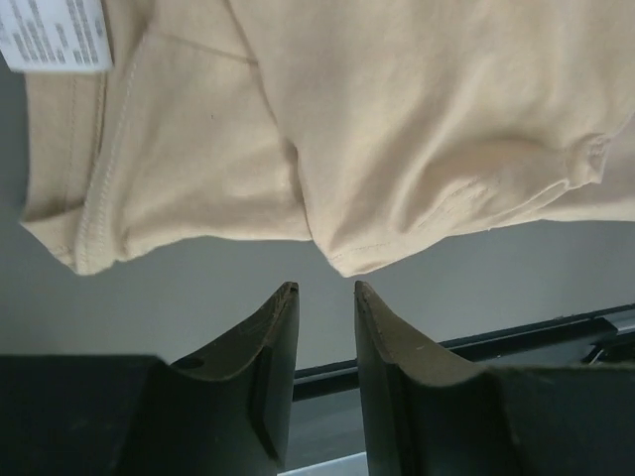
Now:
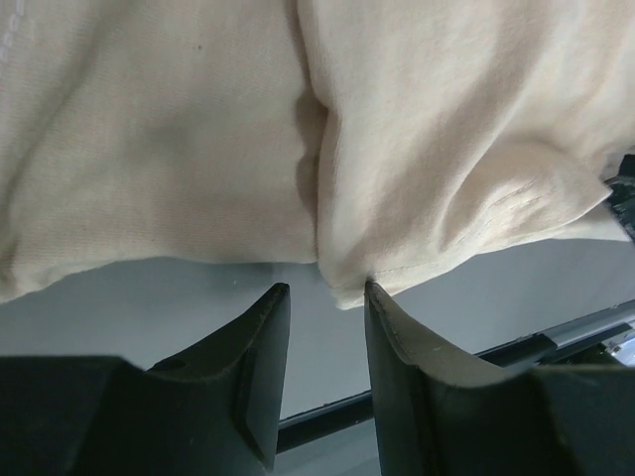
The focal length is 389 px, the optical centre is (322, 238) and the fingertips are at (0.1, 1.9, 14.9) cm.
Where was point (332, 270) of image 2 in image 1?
[325, 246]
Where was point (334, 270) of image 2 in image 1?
[326, 246]
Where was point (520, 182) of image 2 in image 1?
[469, 177]
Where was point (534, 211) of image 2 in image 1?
[487, 199]
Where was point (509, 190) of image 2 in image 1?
[461, 184]
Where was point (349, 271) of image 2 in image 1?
[338, 246]
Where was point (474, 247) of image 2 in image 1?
[442, 229]
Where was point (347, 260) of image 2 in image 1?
[334, 238]
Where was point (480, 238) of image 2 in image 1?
[445, 222]
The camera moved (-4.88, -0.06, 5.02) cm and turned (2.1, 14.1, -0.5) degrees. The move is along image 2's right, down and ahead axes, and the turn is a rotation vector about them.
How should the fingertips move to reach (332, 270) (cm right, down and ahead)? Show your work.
In image 1: (325, 246)
Lens distortion: small
Corrected for the turn = (325, 246) rotated by (-2.1, -14.1, 0.5) degrees = (227, 260)
Shift in x = 227 - 332 = -105 px
Pixels from centre = 227 - 322 = -95 px
Depth = (focal length * move right - pixels from centre * move ahead) / shift = (389 * (-4.88) - (-95) * 5.02) / (-105) = (-1898.32 - (-476.9)) / (-105) = -1421.42 / (-105) = 13.5 cm
Right of the camera = (x - centre x) * depth / focal length = (332 - 322) * 13.5 / 389 = 0.3 cm
Down from the camera = (y - centre y) * depth / focal length = (270 - 238) * 13.5 / 389 = 1.1 cm
From the fingertips = (right, down, depth) - fingertips = (0.3, 1.1, 13.5) - (0.1, 1.9, 14.9) = (0.2, -0.8, -1.4) cm
Is that point where the fingertips would close? maybe
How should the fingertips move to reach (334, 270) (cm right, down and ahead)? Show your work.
In image 1: (326, 246)
Lens distortion: small
Corrected for the turn = (326, 246) rotated by (-2.1, -14.1, 0.5) degrees = (228, 260)
Shift in x = 228 - 334 = -106 px
Pixels from centre = 228 - 322 = -94 px
Depth = (focal length * move right - pixels from centre * move ahead) / shift = (389 * (-4.88) - (-94) * 5.02) / (-106) = (-1898.32 - (-471.88)) / (-106) = -1426.44 / (-106) = 13.5 cm
Right of the camera = (x - centre x) * depth / focal length = (334 - 322) * 13.5 / 389 = 0.4 cm
Down from the camera = (y - centre y) * depth / focal length = (270 - 238) * 13.5 / 389 = 1.1 cm
From the fingertips = (right, down, depth) - fingertips = (0.4, 1.1, 13.5) - (0.1, 1.9, 14.9) = (0.3, -0.8, -1.4) cm
Is that point where the fingertips would close? maybe
